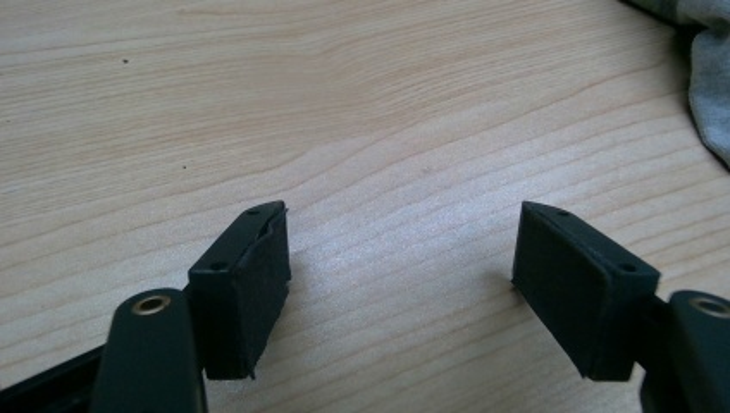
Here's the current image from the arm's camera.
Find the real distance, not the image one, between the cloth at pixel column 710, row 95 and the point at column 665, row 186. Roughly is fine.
roughly 4 centimeters
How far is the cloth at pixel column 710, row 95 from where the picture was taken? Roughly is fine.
roughly 13 centimeters
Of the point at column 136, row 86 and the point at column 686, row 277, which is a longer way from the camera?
the point at column 136, row 86
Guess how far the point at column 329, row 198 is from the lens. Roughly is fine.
roughly 12 centimeters
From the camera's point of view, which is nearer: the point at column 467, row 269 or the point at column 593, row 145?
the point at column 467, row 269
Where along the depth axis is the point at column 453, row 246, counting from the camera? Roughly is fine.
roughly 11 centimeters
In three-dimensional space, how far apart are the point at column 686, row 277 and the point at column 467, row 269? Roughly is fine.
roughly 6 centimeters
